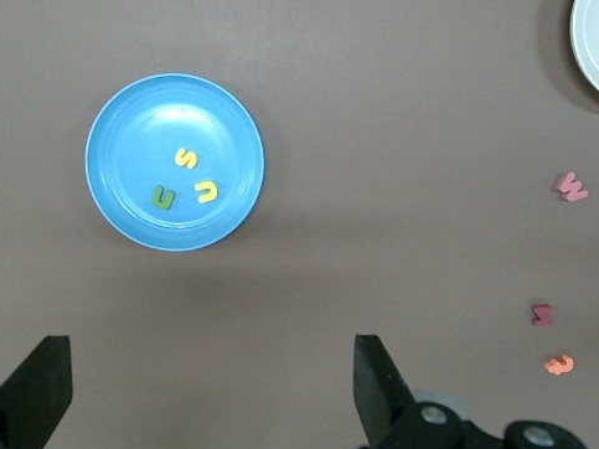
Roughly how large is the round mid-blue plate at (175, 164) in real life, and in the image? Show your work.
True size: about 19.8 cm
Opposite edges: (111, 99), (237, 225)
Size in the image = sqrt((237 - 111)^2 + (225 - 99)^2) = 178 px
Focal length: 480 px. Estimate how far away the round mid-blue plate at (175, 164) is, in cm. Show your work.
Depth = focal length * true size / size in the image = 480 * 19.8 / 178 = 53.4 cm
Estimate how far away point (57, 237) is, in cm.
56.3
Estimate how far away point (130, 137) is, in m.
0.548
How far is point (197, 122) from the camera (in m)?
0.547
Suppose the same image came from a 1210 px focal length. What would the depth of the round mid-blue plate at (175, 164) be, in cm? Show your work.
Depth = focal length * true size / size in the image = 1210 * 19.8 / 178 = 134.6 cm
